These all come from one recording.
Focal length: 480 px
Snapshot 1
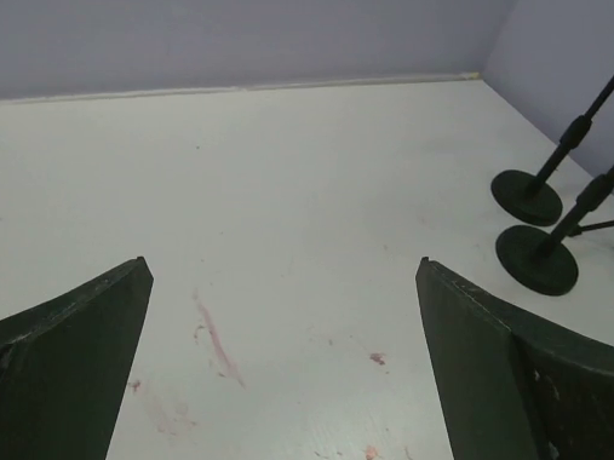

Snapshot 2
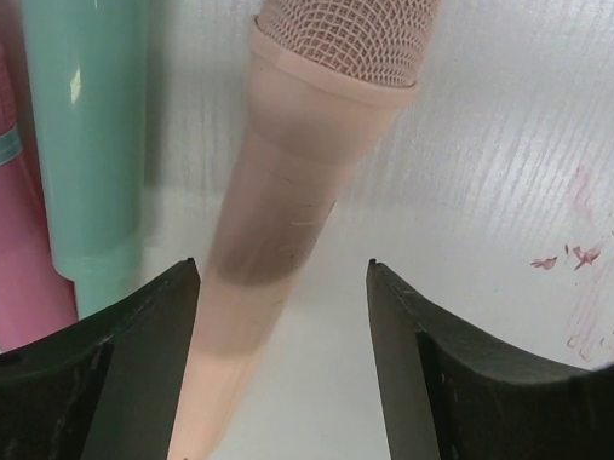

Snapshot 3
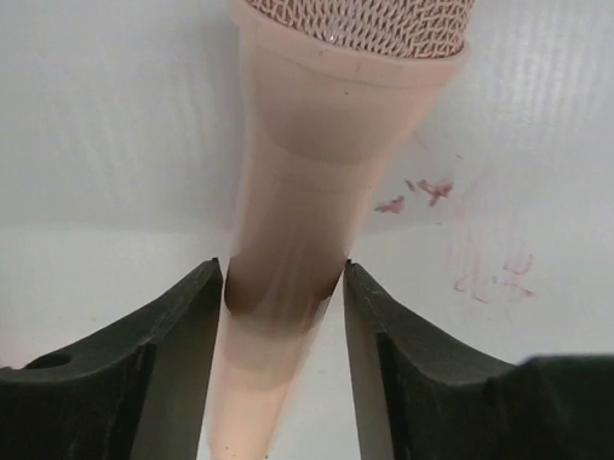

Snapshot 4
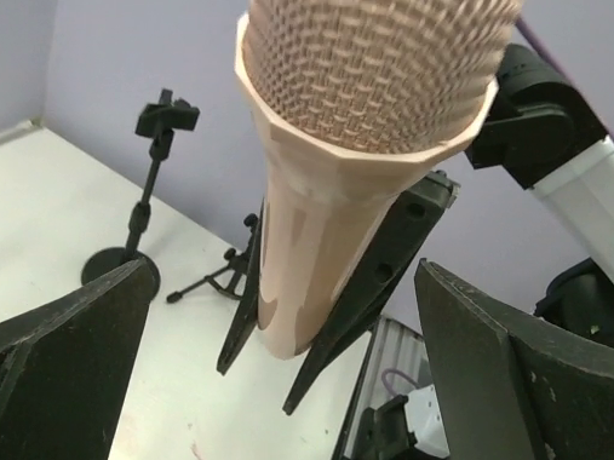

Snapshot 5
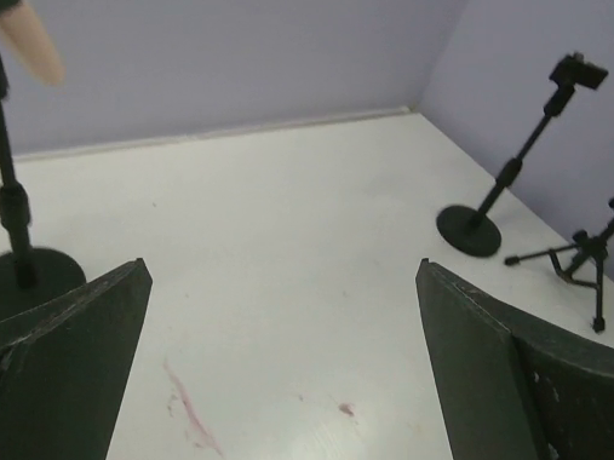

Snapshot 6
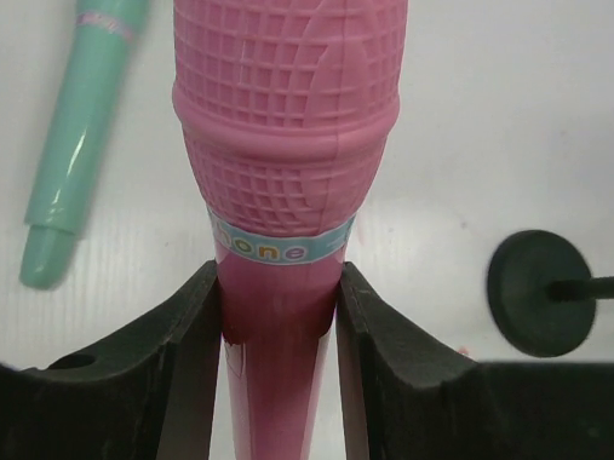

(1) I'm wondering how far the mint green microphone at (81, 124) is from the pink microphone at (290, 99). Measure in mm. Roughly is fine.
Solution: Roughly 259 millimeters.
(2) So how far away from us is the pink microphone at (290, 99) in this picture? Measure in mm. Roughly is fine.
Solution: Roughly 80 millimeters.
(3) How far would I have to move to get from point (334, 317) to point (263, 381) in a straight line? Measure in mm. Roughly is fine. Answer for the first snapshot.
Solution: Roughly 105 millimeters.
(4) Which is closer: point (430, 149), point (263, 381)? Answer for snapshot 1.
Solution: Point (263, 381).
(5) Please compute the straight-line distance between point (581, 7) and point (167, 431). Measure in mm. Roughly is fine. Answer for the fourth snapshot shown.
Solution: Roughly 710 millimeters.
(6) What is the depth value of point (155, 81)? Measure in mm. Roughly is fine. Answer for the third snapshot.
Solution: Roughly 133 millimeters.
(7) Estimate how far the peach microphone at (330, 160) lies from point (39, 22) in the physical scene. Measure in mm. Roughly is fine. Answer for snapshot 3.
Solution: Roughly 87 millimeters.
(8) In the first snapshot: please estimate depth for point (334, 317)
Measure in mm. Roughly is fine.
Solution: Roughly 498 millimeters.
